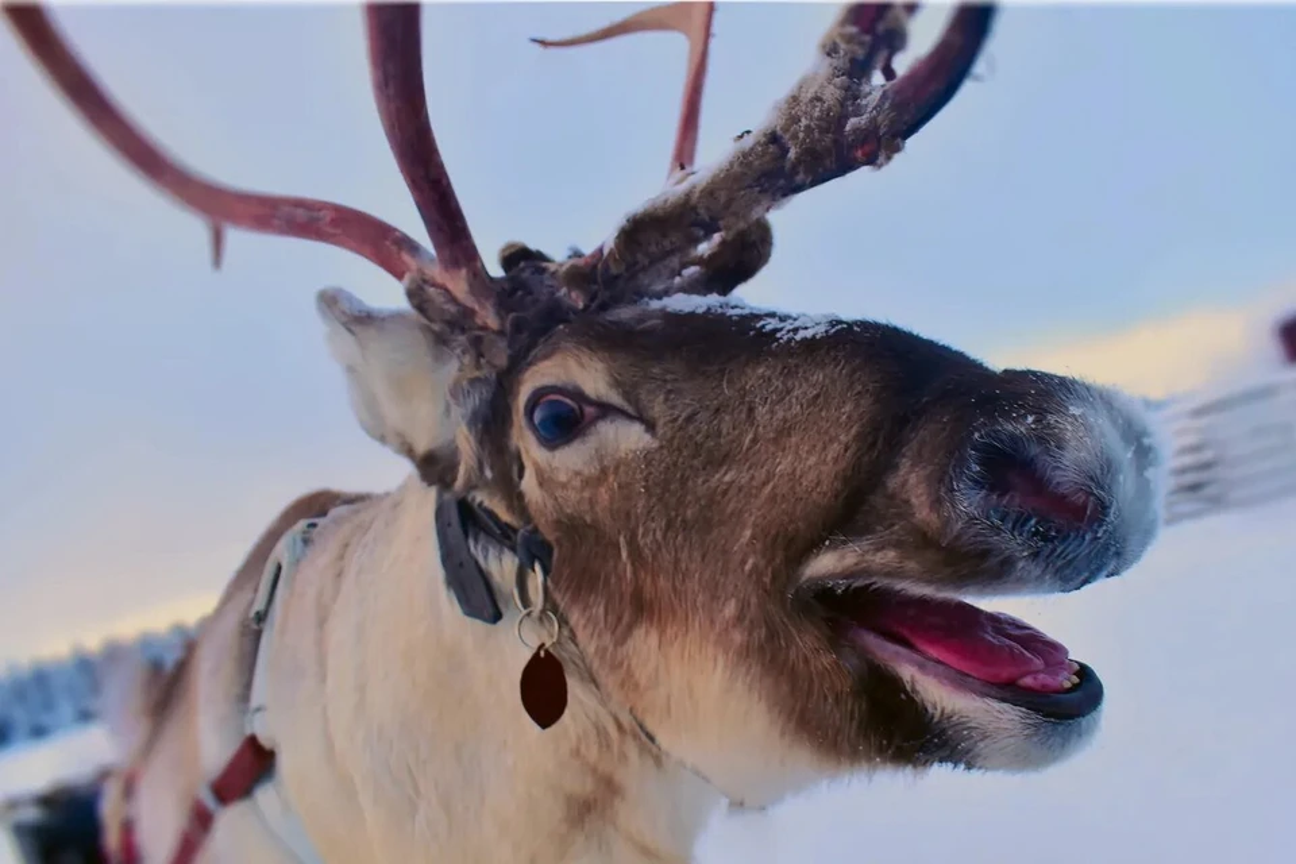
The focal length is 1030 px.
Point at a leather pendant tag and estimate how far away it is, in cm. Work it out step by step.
Position in the image: (544, 687)
Opposite edges: (542, 645), (546, 728)
Span in the image = sqrt((546 - 542)^2 + (728 - 645)^2) = 83 px
Physical span ≈ 4.2 cm
Depth = focal length * physical span / span in the image = 1030 * 4.2 / 83 = 52.1 cm
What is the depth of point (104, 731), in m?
0.670
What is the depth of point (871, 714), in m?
0.478
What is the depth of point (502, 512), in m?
0.545
